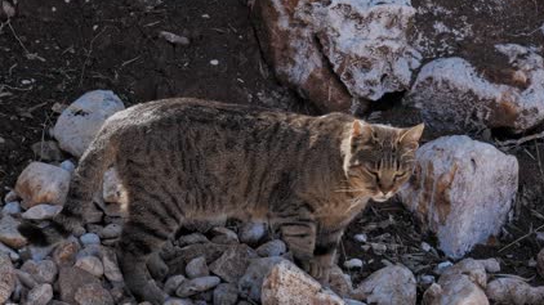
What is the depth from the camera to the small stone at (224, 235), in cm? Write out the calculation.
Edge pixels: (210, 239), (238, 240)
Actual size across the line of sight ≈ 18.7 cm
Size in the image = √((238 − 210)² + (240 − 239)²) = 28 px
Focal length ≈ 920 px
Distance from the camera = focal length × actual size ÷ size in the image = 920 × 18.7 ÷ 28 = 614.4 cm
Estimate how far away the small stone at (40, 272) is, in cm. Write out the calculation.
Edge pixels: (19, 269), (57, 271)
Actual size across the line of sight ≈ 21.7 cm
Size in the image = √((57 − 19)² + (271 − 269)²) = 38 px
Distance from the camera = focal length × actual size ÷ size in the image = 920 × 21.7 ÷ 38 = 525.4 cm
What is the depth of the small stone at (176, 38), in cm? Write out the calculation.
Edge pixels: (159, 33), (189, 43)
Actual size across the line of sight ≈ 24.7 cm
Size in the image = √((189 − 159)² + (43 − 33)²) = 32 px
Distance from the camera = focal length × actual size ÷ size in the image = 920 × 24.7 ÷ 32 = 710.1 cm
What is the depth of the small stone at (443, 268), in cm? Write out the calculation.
Edge pixels: (434, 272), (450, 261)
Actual size across the line of sight ≈ 13.2 cm
Size in the image = √((450 − 434)² + (272 − 261)²) = 19 px
Distance from the camera = focal length × actual size ÷ size in the image = 920 × 13.2 ÷ 19 = 639.2 cm
